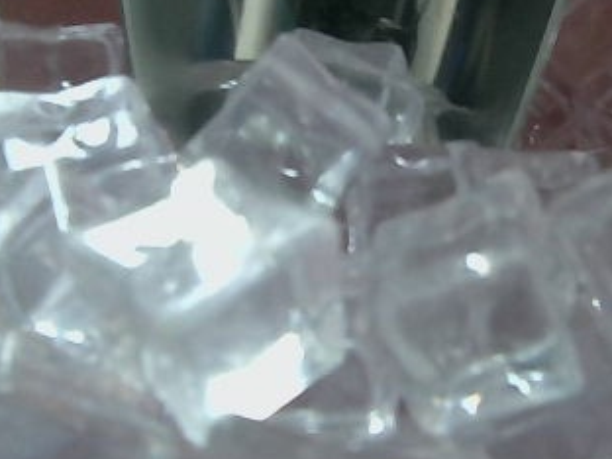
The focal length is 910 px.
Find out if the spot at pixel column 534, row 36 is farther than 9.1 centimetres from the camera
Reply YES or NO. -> YES.
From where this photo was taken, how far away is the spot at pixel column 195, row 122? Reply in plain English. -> It's roughly 16.5 centimetres from the lens.
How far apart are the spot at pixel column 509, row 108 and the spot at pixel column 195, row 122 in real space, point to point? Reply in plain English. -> It's about 5.7 centimetres.
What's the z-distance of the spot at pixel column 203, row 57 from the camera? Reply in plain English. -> 16.6 centimetres.
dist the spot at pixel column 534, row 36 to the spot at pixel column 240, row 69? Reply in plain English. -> ~5.4 centimetres
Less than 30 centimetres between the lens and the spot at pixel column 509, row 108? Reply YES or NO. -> YES.
